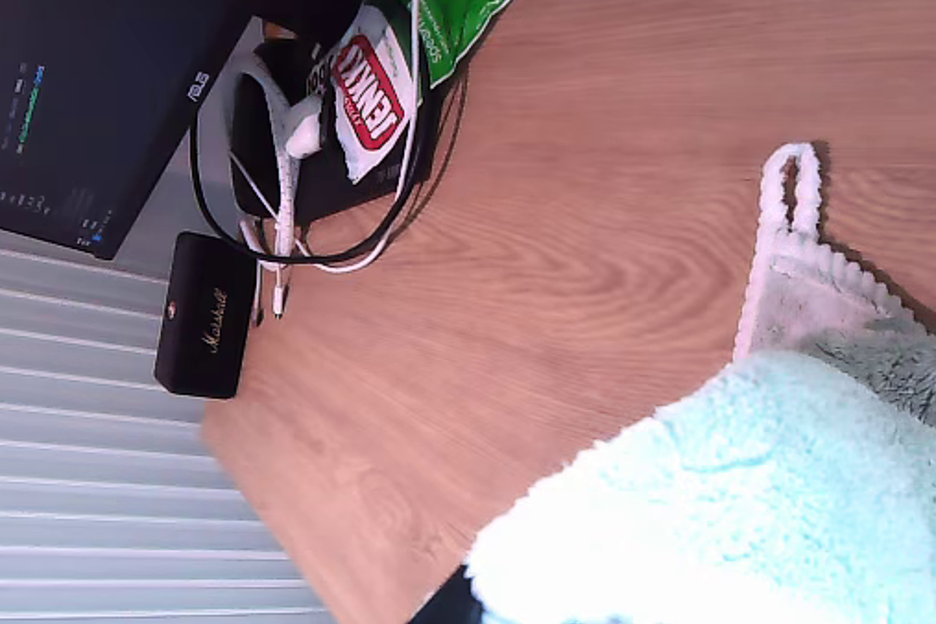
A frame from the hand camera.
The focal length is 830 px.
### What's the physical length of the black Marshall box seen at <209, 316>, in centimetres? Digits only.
15.7

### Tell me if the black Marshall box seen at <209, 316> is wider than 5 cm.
Yep.

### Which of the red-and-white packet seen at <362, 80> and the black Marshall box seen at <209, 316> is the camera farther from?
black Marshall box

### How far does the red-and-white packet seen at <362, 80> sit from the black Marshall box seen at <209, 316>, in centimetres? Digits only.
32.1

